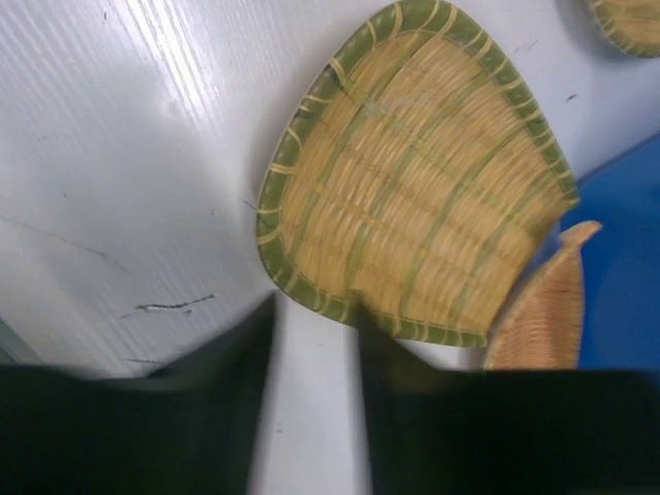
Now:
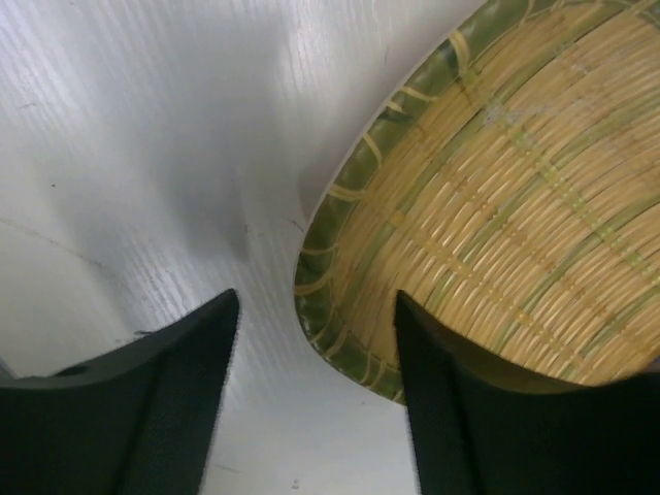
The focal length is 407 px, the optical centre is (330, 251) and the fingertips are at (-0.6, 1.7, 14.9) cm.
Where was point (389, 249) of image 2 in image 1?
[318, 211]
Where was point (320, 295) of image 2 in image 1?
[274, 244]
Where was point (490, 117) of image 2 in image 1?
[369, 110]
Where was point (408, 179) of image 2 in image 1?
[322, 159]
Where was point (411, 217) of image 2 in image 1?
[330, 186]
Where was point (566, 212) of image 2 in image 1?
[437, 171]
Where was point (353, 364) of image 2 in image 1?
[306, 296]
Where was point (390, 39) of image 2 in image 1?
[293, 66]
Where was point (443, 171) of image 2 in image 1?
[346, 151]
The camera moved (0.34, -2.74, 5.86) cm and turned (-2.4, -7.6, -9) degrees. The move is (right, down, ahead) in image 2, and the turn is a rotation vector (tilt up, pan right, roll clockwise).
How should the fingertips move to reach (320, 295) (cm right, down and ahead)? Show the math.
Same point in image 1: (274, 244)
Lens distortion: small
With the camera's turn undone = (274, 244) rotated by (2.4, 7.6, 9) degrees = (331, 223)
Disparity in y = 223 - 295 = -72 px
Pixels from centre = 223 - 251 = -28 px
Depth = (focal length * move down - pixels from centre * move ahead) / disparity = (407 * (-2.74) - (-28) * 5.86) / (-72) = (-1115.18 - (-164.08)) / (-72) = -951.1 / (-72) = 13.2 cm
Right of the camera = (x - centre x) * depth / focal length = (320 - 330) * 13.2 / 407 = -0.3 cm
Down from the camera = (y - centre y) * depth / focal length = (295 - 251) * 13.2 / 407 = 1.4 cm
From the fingertips = (right, down, depth) - fingertips = (-0.3, 1.4, 13.2) - (-0.6, 1.7, 14.9) = (0.3, -0.3, -1.7) cm
Would the fingertips close on that exact spot? maybe
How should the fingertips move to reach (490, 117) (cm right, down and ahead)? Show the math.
Same point in image 1: (369, 110)
Lens distortion: small
With the camera's turn undone = (369, 110) rotated by (2.4, 7.6, 9) degrees = (449, 99)
Disparity in x = 449 - 490 = -41 px
Pixels from centre = 449 - 330 = 119 px
Depth = (focal length * move right - pixels from centre * move ahead) / disparity = (407 * 0.34 - 119 * 5.86) / (-41) = (138.38 - 697.34) / (-41) = -558.96 / (-41) = 13.6 cm
Right of the camera = (x - centre x) * depth / focal length = (490 - 330) * 13.6 / 407 = 5.3 cm
Down from the camera = (y - centre y) * depth / focal length = (117 - 251) * 13.6 / 407 = -4.5 cm
From the fingertips = (right, down, depth) - fingertips = (5.3, -4.5, 13.6) - (-0.6, 1.7, 14.9) = (5.9, -6.2, -1.3) cm
Would the fingertips close on that exact spot? no
